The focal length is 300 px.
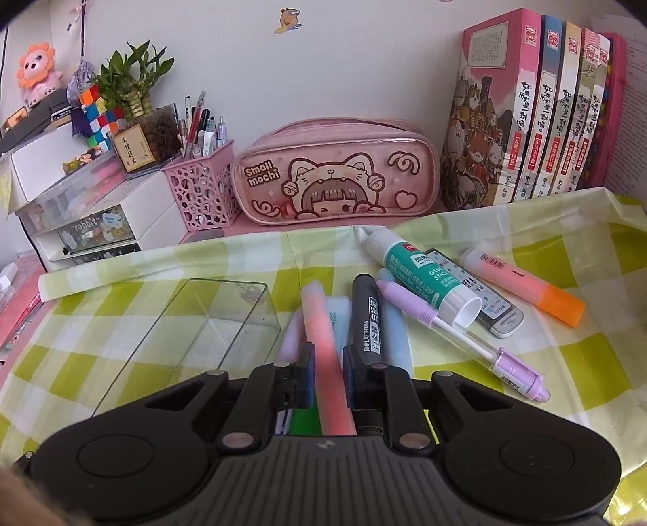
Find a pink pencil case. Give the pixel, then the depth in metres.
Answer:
(336, 182), 0.302 metres

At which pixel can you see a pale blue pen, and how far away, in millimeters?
[394, 327], 193 millimeters

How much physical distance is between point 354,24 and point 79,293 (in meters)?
0.49

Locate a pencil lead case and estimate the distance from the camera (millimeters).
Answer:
(485, 303), 205 millimeters

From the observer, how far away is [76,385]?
0.20 m

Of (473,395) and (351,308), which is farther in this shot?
(351,308)

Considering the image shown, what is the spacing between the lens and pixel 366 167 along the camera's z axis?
0.953 ft

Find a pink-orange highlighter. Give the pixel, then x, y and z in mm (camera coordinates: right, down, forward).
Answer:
(324, 343), at (-1, 30, 148)

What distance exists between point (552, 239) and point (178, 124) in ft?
1.53

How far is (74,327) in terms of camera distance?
262 millimetres

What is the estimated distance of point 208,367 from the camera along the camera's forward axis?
0.673ft

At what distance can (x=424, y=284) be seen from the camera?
207 millimetres

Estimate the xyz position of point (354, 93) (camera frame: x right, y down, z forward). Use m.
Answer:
(0.034, -0.229, 0.316)

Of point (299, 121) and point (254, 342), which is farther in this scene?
point (299, 121)

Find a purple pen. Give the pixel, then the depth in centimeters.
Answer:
(465, 340), 17.3 centimeters

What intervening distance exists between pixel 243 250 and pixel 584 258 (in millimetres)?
336

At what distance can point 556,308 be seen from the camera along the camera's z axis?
0.596 ft

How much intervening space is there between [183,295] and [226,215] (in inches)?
5.20

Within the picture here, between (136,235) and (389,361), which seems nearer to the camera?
(389,361)

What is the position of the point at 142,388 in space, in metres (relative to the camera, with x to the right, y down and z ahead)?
(-0.145, 0.083, 0.195)

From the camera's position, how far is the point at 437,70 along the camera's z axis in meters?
0.28

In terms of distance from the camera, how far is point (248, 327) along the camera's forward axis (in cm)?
23.2

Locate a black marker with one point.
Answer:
(368,324)
